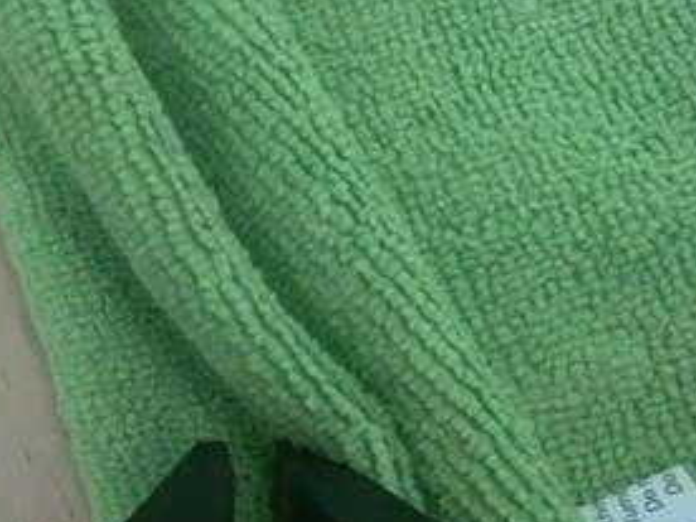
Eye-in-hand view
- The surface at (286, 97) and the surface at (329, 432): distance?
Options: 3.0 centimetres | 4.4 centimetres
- 4.4 centimetres
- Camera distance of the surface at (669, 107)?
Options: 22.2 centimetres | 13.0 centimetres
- 13.0 centimetres
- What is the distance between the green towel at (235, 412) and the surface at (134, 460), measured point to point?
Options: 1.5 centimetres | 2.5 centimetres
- 1.5 centimetres
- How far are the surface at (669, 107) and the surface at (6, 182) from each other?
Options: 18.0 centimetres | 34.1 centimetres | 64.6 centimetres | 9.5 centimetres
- 9.5 centimetres
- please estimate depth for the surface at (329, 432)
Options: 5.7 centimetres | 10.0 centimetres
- 10.0 centimetres
